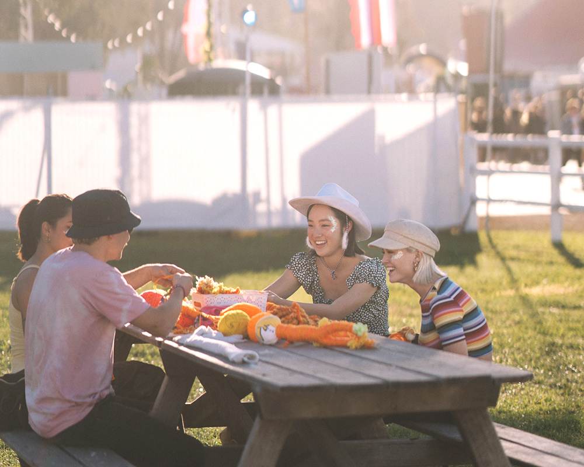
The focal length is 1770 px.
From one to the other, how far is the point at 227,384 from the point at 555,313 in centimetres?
854

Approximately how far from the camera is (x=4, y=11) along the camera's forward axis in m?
31.8

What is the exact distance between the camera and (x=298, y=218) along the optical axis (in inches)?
1091

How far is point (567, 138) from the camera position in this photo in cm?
2705

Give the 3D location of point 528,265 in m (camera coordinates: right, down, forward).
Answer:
(3.04, 0.41, 22.78)

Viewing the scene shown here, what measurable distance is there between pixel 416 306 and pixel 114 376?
888 cm

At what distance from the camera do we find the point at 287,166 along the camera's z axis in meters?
27.4

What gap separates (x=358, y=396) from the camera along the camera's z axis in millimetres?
6363

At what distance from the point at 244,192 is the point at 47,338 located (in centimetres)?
1996

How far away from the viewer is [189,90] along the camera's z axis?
47500 millimetres

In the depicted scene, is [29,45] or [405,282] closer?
[405,282]

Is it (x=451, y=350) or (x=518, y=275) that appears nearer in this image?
(x=451, y=350)

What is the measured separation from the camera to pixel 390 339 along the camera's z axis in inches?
301

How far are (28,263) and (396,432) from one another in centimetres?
290

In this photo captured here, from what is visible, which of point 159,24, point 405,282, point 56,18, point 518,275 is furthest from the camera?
point 159,24

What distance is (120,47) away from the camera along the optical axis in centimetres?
4019

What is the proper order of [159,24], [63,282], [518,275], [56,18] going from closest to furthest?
[63,282] → [518,275] → [56,18] → [159,24]

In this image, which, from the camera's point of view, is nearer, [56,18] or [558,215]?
[558,215]

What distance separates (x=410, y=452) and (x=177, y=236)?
20683 millimetres

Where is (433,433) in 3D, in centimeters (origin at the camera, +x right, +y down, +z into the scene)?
(63, 89, 793)

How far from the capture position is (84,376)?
733cm

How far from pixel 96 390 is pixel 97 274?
52cm

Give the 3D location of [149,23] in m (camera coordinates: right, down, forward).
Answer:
(-3.16, -4.65, 39.28)
